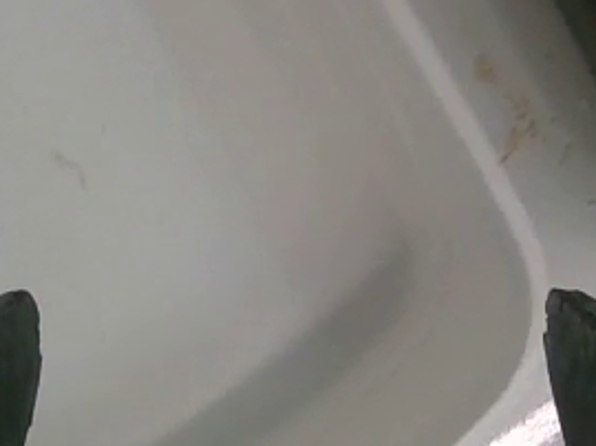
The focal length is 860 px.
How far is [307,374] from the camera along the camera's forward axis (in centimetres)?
38.6

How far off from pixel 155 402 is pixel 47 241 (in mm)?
84

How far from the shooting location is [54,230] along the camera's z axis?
36.7 centimetres

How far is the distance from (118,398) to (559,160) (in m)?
0.226

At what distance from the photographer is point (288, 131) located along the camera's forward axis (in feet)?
1.230

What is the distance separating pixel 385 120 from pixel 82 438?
192 millimetres

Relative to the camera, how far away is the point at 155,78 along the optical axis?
14.44 inches

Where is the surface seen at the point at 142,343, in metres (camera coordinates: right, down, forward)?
(-0.068, 0.052, 0.376)

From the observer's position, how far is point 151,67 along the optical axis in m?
0.366

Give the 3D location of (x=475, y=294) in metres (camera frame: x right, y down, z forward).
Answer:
(0.080, 0.032, 0.390)

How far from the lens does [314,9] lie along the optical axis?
0.371m

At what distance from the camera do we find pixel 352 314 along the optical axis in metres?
0.386

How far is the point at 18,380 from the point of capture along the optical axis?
0.456 ft

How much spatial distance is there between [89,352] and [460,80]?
7.98 inches

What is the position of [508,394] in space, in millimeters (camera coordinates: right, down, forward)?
(77, 63, 317)

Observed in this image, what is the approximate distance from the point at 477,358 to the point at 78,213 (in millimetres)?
188

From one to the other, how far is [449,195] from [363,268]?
50 mm

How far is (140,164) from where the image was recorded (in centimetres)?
36.9
